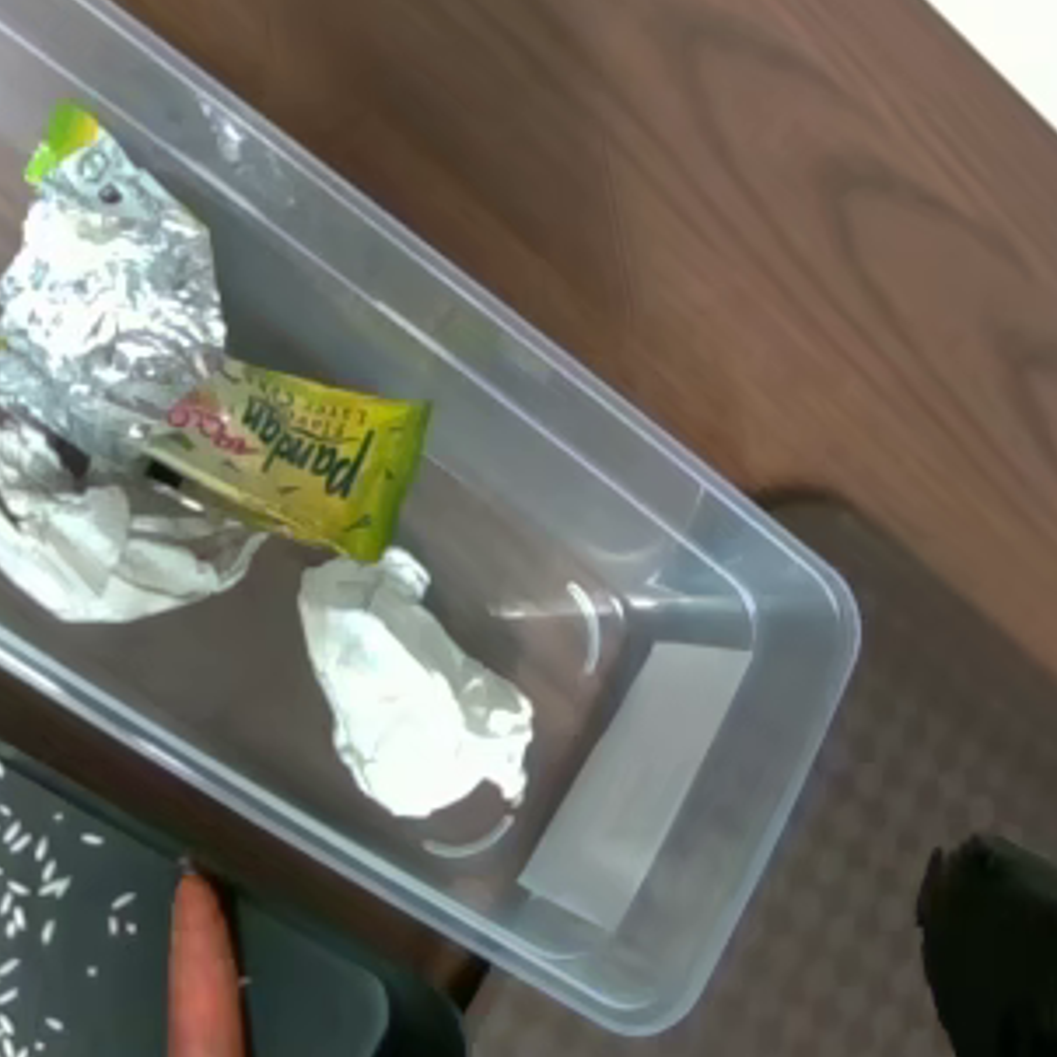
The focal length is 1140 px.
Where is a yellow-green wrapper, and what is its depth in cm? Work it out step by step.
Position in the image: (295, 446)
Edge pixels: (177, 406), (409, 487)
Size in pixels = sqrt((409 - 177)**2 + (487 - 406)**2) = 246 px
True size ~ 6.8 cm
Depth = focal length * true size / size in pixels = 1140 * 6.8 / 246 = 31.5 cm
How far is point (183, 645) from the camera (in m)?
0.341
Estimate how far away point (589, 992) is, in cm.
27.5
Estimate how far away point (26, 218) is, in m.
0.326
